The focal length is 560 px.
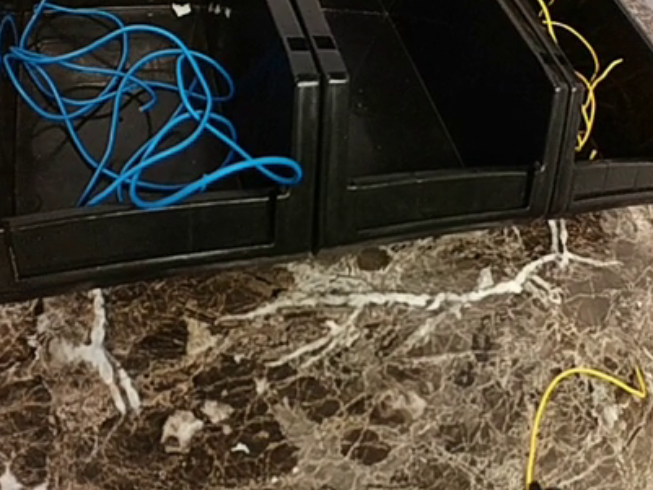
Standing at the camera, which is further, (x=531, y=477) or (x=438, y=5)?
(x=438, y=5)

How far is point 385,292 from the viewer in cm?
24.2

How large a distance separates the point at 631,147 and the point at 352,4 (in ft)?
0.662

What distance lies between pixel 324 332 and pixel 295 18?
0.123 metres

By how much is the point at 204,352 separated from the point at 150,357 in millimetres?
21

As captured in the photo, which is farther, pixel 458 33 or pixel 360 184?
pixel 458 33

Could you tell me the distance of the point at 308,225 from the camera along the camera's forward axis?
20.3cm

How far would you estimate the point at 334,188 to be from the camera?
0.199 m

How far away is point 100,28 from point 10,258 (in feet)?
0.489

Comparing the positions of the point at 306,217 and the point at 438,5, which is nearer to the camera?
the point at 306,217

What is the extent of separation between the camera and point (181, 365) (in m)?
0.200

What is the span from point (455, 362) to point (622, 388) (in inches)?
4.05

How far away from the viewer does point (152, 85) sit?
0.810ft

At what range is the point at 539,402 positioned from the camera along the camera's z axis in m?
0.238

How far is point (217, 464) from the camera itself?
0.187m

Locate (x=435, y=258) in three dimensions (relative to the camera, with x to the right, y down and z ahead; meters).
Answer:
(0.051, 0.006, 0.259)

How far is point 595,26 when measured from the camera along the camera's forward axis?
12.91 inches

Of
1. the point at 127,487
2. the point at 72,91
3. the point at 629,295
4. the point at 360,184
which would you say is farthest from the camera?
the point at 629,295

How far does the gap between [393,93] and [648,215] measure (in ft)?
0.632

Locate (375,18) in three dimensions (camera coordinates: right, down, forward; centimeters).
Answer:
(2.9, -14.2, 33.0)

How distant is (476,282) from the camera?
26.0cm

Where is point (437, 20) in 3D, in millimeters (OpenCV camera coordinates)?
(62, -128, 297)

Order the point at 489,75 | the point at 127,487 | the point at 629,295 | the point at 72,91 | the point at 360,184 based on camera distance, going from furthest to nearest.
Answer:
1. the point at 629,295
2. the point at 489,75
3. the point at 72,91
4. the point at 360,184
5. the point at 127,487
